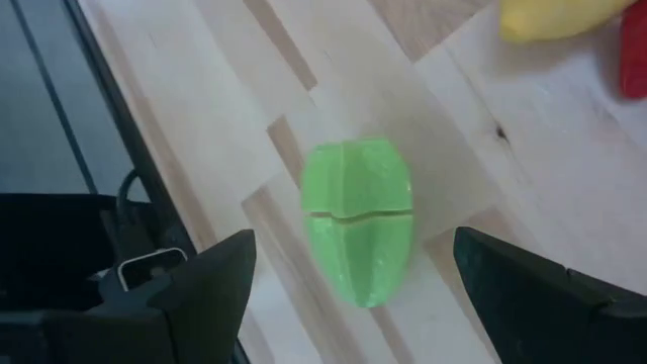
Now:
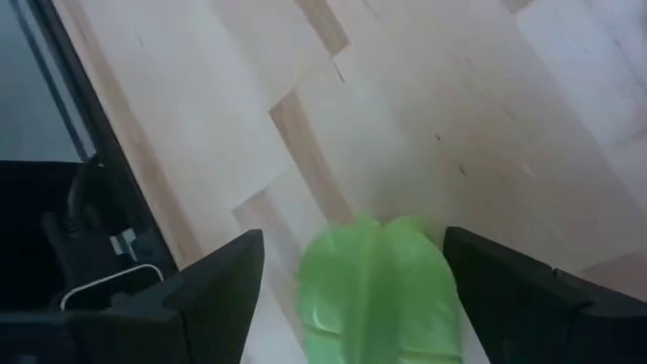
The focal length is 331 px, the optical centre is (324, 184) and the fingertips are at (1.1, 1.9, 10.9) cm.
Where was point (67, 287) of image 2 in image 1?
[118, 260]
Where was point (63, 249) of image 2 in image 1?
[115, 235]
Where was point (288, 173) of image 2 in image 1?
[280, 174]
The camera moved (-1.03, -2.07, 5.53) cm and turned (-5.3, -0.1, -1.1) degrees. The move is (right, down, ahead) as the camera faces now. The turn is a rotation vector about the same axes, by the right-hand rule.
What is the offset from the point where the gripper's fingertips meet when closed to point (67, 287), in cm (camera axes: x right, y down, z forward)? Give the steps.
Same point in image 1: (118, 260)
Lens distortion: small
Corrected for the turn = (118, 260) rotated by (5.3, 0.1, 1.1) degrees = (121, 224)
Parallax in y = 224 - 287 = -63 px
Pixels from centre = 224 - 184 = 40 px
Depth = (focal length × move down - pixels from centre × move ahead) / parallax = (331 × (-2.07) - 40 × 5.53) / (-63) = (-685.17 - 221.2) / (-63) = -906.37 / (-63) = 14.4 cm
Right of the camera ≈ -11.4 cm
Down from the camera ≈ 4.6 cm
Offset = (right, down, depth) - fingertips = (-11.4, 4.6, 14.4) - (1.1, 1.9, 10.9) = (-12.5, 2.7, 3.5) cm
Between the fingers? no
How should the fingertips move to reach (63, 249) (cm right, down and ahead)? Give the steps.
Same point in image 1: (115, 235)
Lens distortion: small
Corrected for the turn = (115, 235) rotated by (5.3, 0.1, 1.1) degrees = (117, 200)
Parallax in x = 117 - 63 = 54 px
Pixels from centre = 117 - 324 = -207 px
Depth = (focal length × move right - pixels from centre × move ahead) / parallax = (331 × (-1.03) - (-207) × 5.53) / 54 = (-340.93 - (-1144.71)) / 54 = 803.78 / 54 = 14.9 cm
Right of the camera ≈ -12.0 cm
Down from the camera ≈ 2.9 cm
Offset = (right, down, depth) - fingertips = (-12.0, 2.9, 14.9) - (1.1, 1.9, 10.9) = (-13.1, 1.0, 4.0) cm
Between the fingers? no
